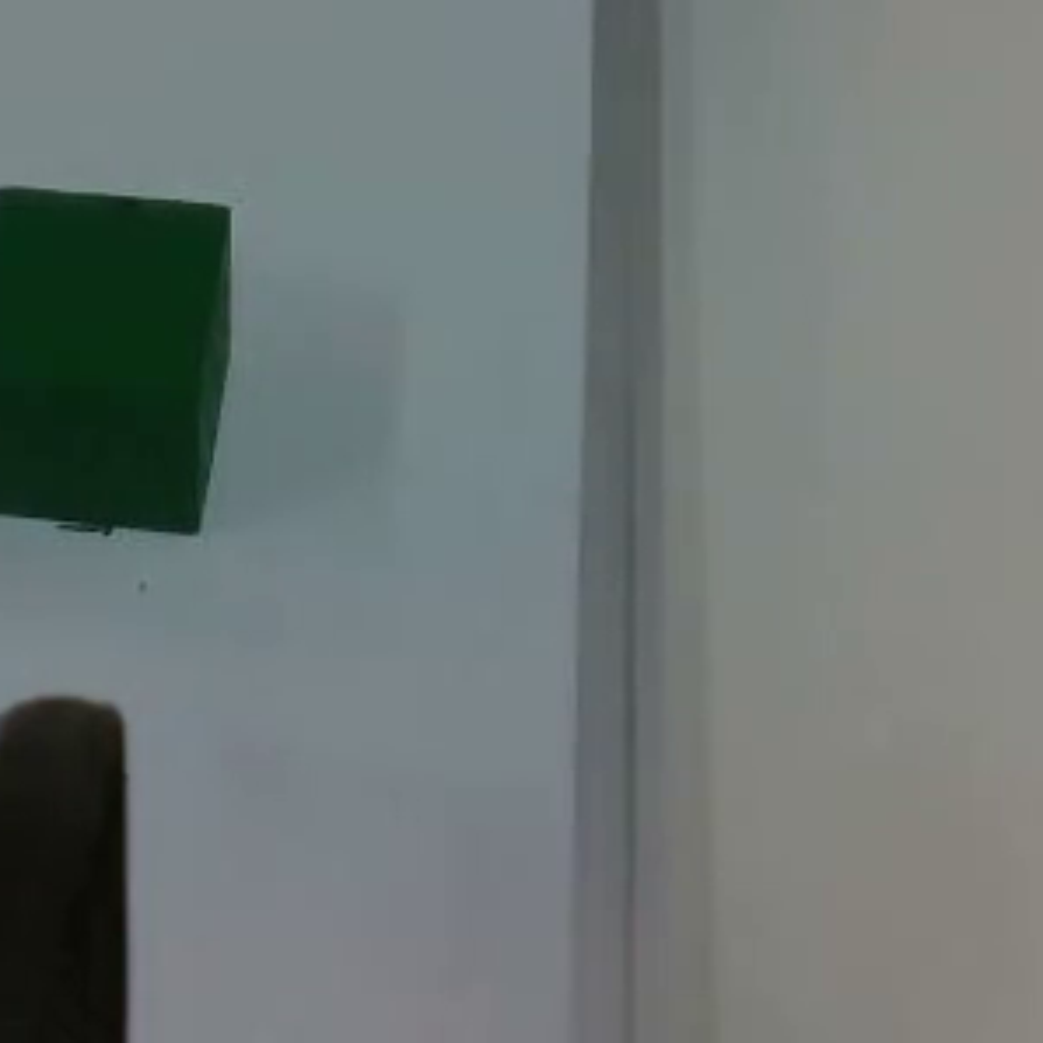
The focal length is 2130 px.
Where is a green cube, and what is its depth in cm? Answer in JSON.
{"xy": [92, 323], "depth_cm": 40.0}
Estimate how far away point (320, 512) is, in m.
0.431
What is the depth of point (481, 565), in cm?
42.2
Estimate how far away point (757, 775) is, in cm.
39.1
